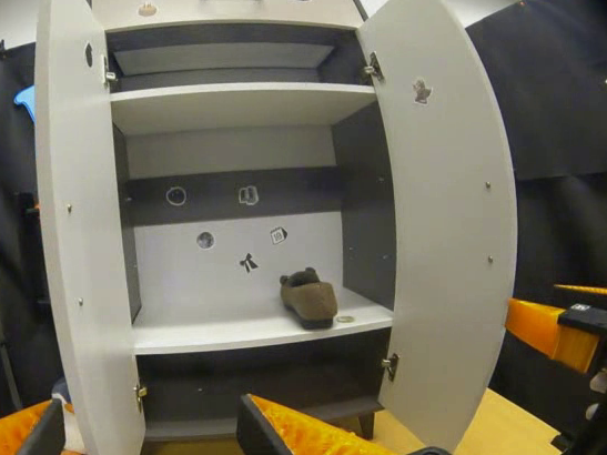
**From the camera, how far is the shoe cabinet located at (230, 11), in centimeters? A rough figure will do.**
50 centimeters

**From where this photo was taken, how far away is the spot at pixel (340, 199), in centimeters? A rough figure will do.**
83 centimeters

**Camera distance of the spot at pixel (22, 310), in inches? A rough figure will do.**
32 inches

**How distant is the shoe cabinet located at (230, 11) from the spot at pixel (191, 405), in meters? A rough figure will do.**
0.79 meters

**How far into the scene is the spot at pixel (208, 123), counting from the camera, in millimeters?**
682 millimeters

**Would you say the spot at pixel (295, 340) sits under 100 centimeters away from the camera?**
yes

